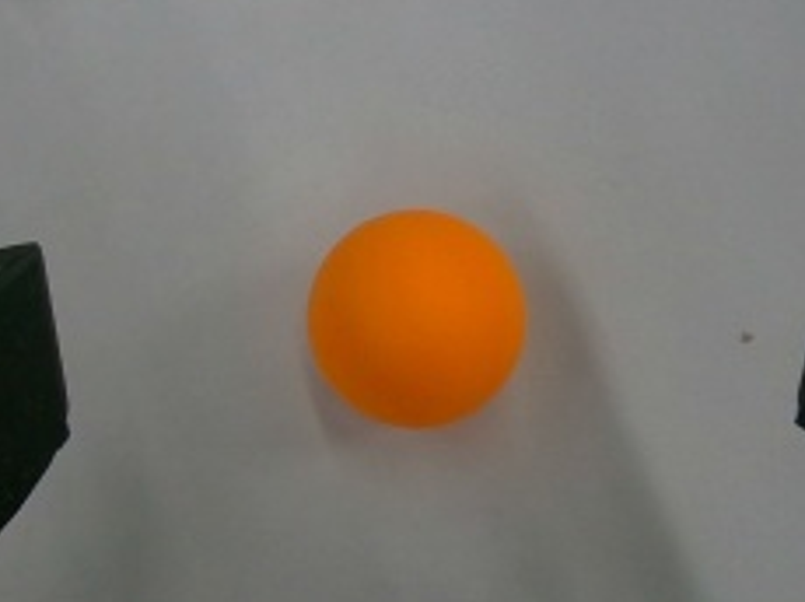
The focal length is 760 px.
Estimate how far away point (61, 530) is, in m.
0.16
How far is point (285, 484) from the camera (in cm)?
15.7
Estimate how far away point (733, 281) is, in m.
0.16
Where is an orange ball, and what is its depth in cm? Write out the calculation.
Pixel: (418, 309)
Opposite edges: (309, 318), (523, 318)
Size in the image = 523 - 309 = 214 px
Real size ≈ 3.9 cm
Depth = focal length · real size / size in the image = 760 · 3.9 / 214 = 13.9 cm
